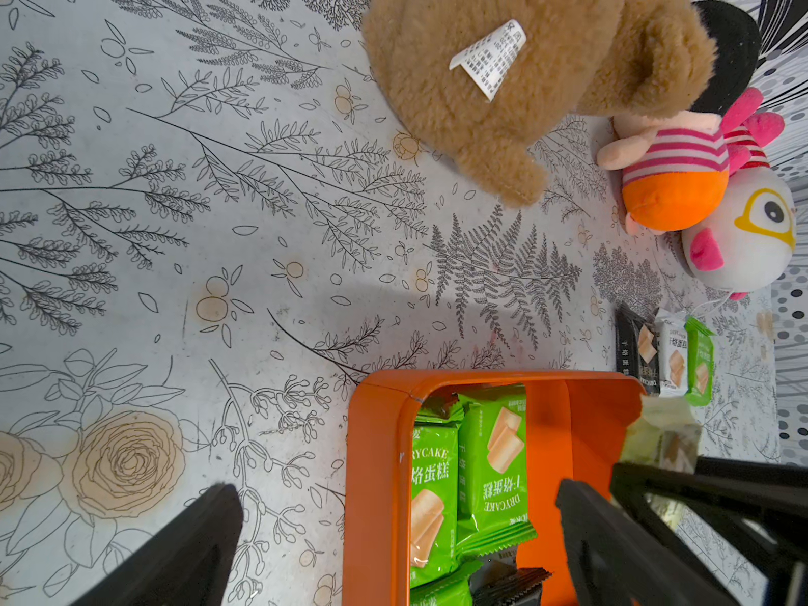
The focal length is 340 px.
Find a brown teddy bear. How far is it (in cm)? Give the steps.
Position in the image: (625, 74)
Opposite edges: (388, 100), (694, 100)
Size in the image = 694 - 388 = 306 px
True size ~ 18.9 cm
Depth = focal length * true size / size in the image = 340 * 18.9 / 306 = 21.0 cm
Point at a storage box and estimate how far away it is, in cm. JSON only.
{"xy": [584, 407], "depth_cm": 25.8}
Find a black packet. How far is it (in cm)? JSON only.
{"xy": [638, 362], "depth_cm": 29.9}
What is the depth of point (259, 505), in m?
0.160
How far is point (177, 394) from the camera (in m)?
0.149
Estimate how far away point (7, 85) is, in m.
0.132
